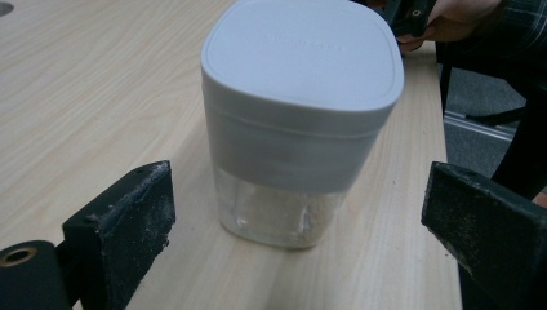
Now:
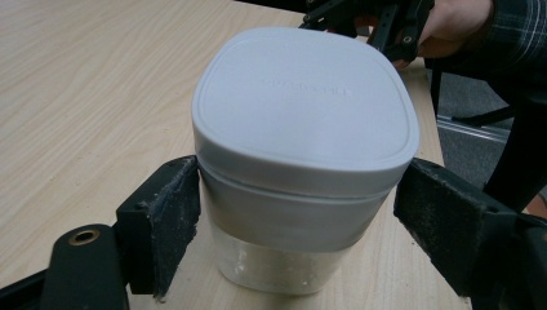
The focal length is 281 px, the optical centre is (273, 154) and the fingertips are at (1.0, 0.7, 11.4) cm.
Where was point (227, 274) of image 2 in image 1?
[228, 225]
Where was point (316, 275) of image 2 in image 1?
[310, 225]
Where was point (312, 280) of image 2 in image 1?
[306, 231]
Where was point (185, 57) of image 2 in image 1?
[199, 32]
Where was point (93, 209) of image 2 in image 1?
[108, 162]
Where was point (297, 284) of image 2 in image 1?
[292, 235]
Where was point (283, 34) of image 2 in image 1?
out of view
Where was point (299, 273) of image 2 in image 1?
[294, 221]
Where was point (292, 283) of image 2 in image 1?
[287, 233]
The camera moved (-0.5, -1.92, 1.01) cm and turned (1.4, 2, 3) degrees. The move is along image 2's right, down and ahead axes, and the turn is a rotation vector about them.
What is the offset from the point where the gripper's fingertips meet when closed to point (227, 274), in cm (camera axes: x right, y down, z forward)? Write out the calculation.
Same point in image 1: (228, 225)
Lens distortion: small
Corrected for the turn = (228, 225) rotated by (-1.4, -2, -3) degrees = (222, 235)
Parallax in y = 235 - 274 = -39 px
Pixels from centre = 235 - 154 = 81 px
Depth = (focal length * move down - pixels from centre * move ahead) / parallax = (281 * (-1.92) - 81 * 1.01) / (-39) = (-539.52 - 81.81) / (-39) = -621.33 / (-39) = 15.9 cm
Right of the camera = (x - centre x) * depth / focal length = (227 - 273) * 15.9 / 281 = -2.6 cm
Down from the camera = (y - centre y) * depth / focal length = (274 - 154) * 15.9 / 281 = 6.8 cm
From the fingertips = (right, down, depth) - fingertips = (-2.6, 6.8, 15.9) - (1.0, 0.7, 11.4) = (-3.6, 6.1, 4.5) cm
If I closed now, would that point be between the fingertips? no
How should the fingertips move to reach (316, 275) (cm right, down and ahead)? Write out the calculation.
Same point in image 1: (310, 225)
Lens distortion: small
Corrected for the turn = (310, 225) rotated by (-1.4, -2, -3) degrees = (304, 230)
Parallax in y = 230 - 275 = -45 px
Pixels from centre = 230 - 154 = 76 px
Depth = (focal length * move down - pixels from centre * move ahead) / parallax = (281 * (-1.92) - 76 * 1.01) / (-45) = (-539.52 - 76.76) / (-45) = -616.28 / (-45) = 13.7 cm
Right of the camera = (x - centre x) * depth / focal length = (316 - 273) * 13.7 / 281 = 2.1 cm
Down from the camera = (y - centre y) * depth / focal length = (275 - 154) * 13.7 / 281 = 5.9 cm
From the fingertips = (right, down, depth) - fingertips = (2.1, 5.9, 13.7) - (1.0, 0.7, 11.4) = (1.1, 5.2, 2.3) cm
If I closed now, would that point be between the fingertips? no
